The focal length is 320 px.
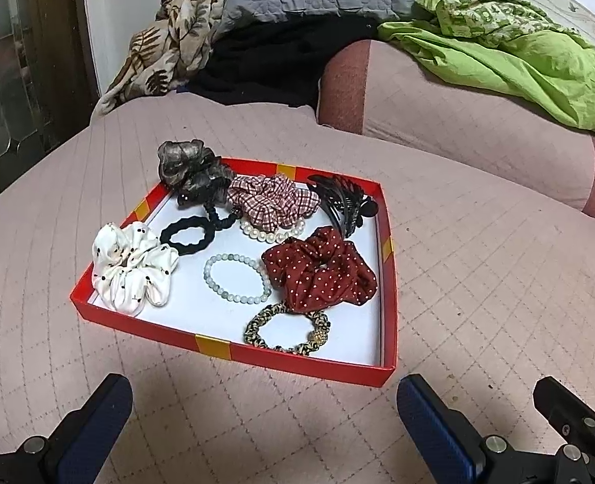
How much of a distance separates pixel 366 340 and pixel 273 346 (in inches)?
2.97

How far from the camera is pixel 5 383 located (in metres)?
0.165

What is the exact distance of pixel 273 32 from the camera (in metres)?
0.640

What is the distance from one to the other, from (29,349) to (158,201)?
224 millimetres

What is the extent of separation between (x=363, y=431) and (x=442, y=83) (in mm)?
666

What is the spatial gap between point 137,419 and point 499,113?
0.796 metres

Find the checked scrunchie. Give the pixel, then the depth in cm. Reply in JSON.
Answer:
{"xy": [272, 199], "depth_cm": 32.7}

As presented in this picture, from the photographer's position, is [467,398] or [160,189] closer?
[467,398]

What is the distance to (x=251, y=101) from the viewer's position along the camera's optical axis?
2.197 ft

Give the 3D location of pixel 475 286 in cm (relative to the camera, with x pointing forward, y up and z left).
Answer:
(31.5, -4.4, -20.3)

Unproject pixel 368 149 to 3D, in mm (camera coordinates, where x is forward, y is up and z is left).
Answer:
(564, 176, -134)

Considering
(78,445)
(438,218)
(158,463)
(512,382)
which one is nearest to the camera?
(78,445)

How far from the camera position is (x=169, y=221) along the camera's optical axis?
33.2cm

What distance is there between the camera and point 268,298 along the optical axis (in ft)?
0.857

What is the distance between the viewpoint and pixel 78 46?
0.768 meters

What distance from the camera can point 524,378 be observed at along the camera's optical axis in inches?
8.88

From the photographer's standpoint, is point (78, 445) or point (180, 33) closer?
point (78, 445)

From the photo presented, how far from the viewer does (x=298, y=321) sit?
246mm

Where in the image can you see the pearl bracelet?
(268,237)
